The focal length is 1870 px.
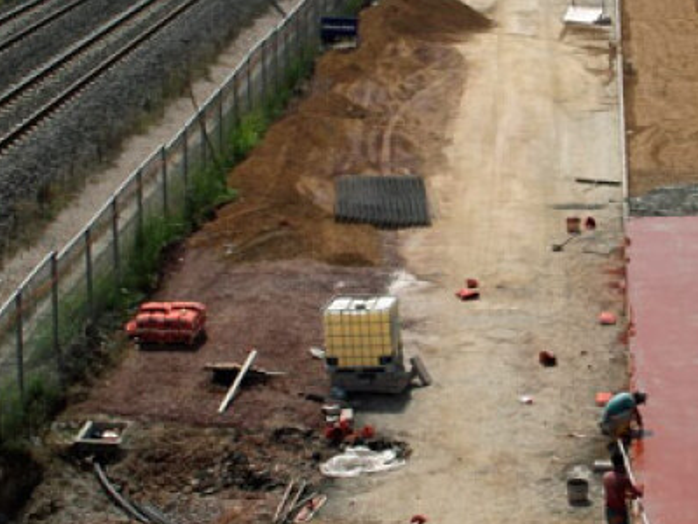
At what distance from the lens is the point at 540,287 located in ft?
101

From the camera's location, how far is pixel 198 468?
23.3m

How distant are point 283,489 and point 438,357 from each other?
519 cm

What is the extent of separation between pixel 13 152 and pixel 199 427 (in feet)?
51.1

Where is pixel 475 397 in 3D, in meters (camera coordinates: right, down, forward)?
(1.73, 1.85, 25.62)

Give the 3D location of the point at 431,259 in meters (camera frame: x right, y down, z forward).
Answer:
(1.45, -0.04, 32.79)

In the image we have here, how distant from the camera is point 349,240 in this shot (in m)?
33.7

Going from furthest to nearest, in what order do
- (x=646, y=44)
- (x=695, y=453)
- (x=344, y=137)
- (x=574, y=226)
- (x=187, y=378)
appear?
(x=646, y=44), (x=344, y=137), (x=574, y=226), (x=187, y=378), (x=695, y=453)

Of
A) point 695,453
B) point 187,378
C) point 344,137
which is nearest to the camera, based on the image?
point 695,453

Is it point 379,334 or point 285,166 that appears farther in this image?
point 285,166

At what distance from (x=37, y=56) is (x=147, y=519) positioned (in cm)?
3058

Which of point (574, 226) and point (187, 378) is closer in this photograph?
point (187, 378)

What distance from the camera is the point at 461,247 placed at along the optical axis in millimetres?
33523

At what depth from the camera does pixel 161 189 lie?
33.2 meters

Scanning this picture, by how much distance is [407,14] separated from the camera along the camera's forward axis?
57484 mm

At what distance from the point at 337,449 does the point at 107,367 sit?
14.2ft

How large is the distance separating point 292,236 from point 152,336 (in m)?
6.18

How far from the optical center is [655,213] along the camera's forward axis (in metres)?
33.5

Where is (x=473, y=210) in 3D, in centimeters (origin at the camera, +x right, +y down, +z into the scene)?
(241, -99, 3615)

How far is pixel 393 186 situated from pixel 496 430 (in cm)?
1305

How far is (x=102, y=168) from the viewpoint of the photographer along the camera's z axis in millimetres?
38714

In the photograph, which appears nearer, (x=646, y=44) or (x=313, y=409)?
(x=313, y=409)

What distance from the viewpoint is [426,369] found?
26.8 m
